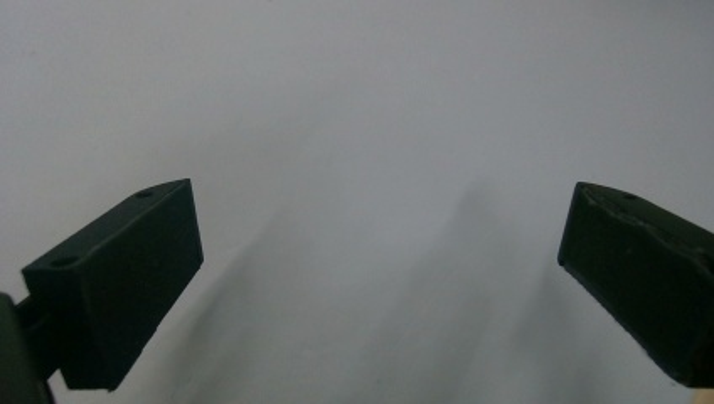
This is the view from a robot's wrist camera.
(1) How far into the scene is pixel column 399, row 46, counting from the camera?
A: 16.6 cm
B: 28.0 cm
Solution: A
(2) whats closer to the camera pixel column 209, row 251 or pixel column 618, row 258
A: pixel column 209, row 251
B: pixel column 618, row 258
Solution: B
(3) What distance separates pixel column 149, row 93 from pixel column 426, row 26?
A: 12.6 cm
B: 7.4 cm
Solution: A
